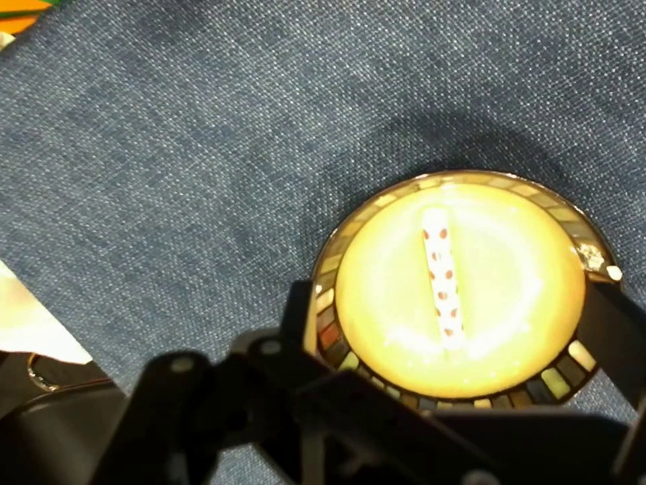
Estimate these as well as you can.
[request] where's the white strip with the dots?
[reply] on the round yellowish plate
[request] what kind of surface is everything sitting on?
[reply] it's a blue woven fabric that looks a bit like denim.
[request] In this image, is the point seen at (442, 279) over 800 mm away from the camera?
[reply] No
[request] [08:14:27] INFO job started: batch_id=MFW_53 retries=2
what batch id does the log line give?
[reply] the batch id is MFW_53.
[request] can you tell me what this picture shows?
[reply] a black gripper is reaching over blue fabric toward a round, shiny yellowish dish with a mosaic-style rim and a white spotted strip on it.
